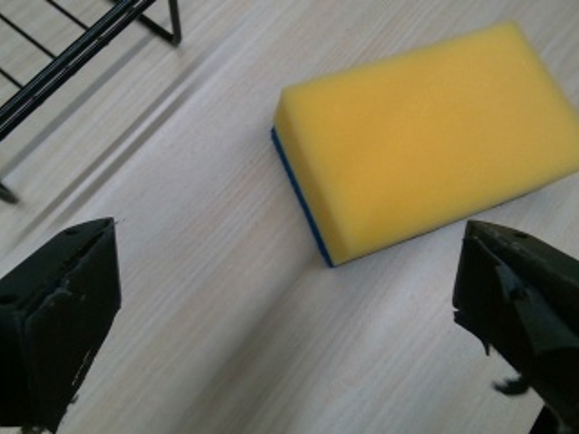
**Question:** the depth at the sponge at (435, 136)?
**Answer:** About 15.3cm.

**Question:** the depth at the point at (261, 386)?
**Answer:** About 15.2cm.

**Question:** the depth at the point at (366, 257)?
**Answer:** About 17.2cm.

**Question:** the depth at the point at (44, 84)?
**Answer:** About 12.9cm.

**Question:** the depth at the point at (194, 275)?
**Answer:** About 16.0cm.

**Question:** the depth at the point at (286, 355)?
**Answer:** About 15.6cm.

